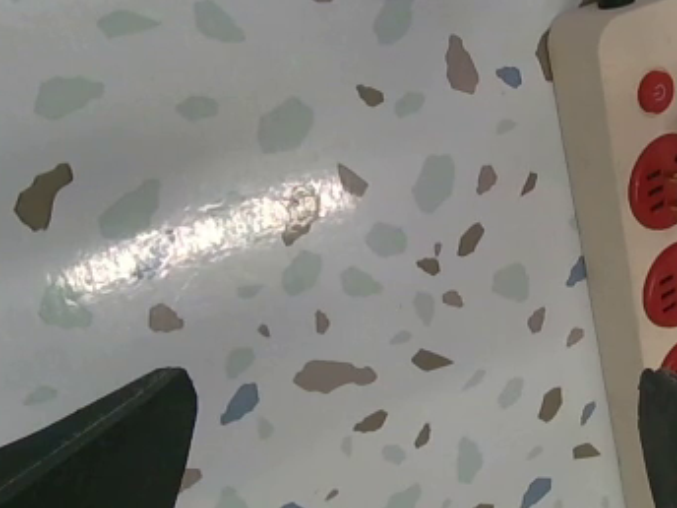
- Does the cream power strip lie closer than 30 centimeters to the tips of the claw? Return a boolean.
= true
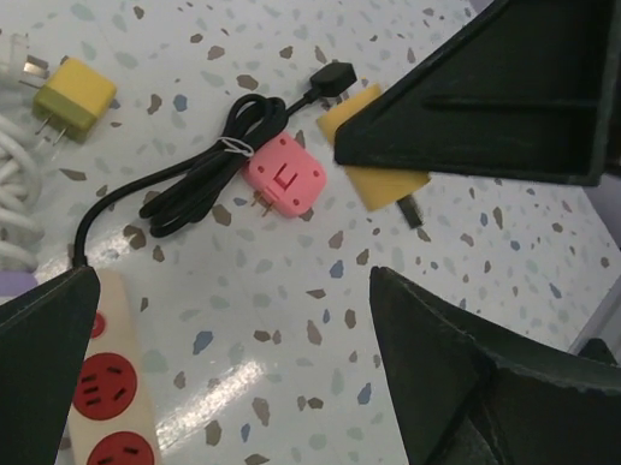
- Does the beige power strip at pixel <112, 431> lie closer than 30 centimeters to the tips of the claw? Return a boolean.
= true
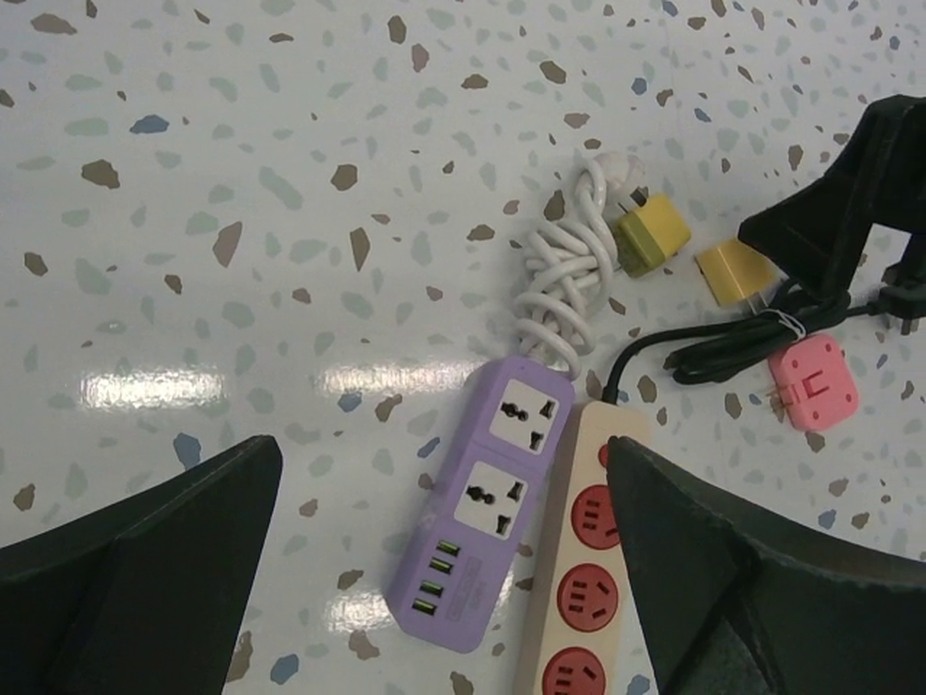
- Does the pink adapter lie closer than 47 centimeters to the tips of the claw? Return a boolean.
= true
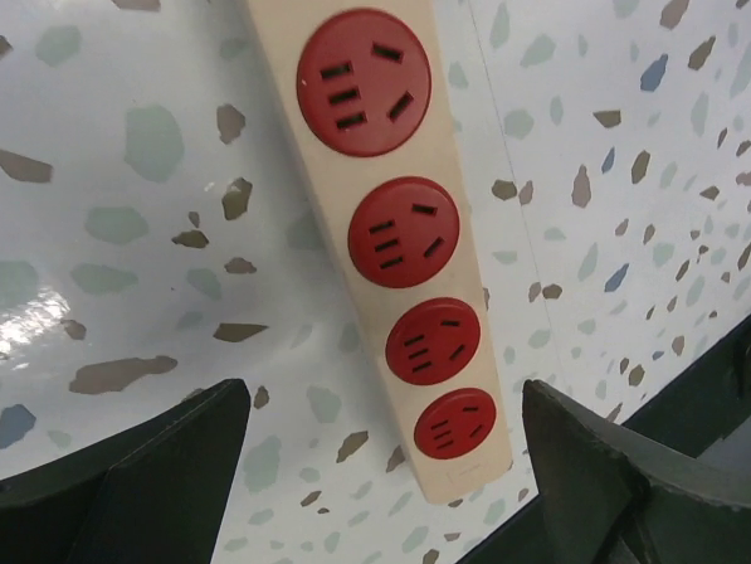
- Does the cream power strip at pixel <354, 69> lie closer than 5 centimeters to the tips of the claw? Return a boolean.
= false
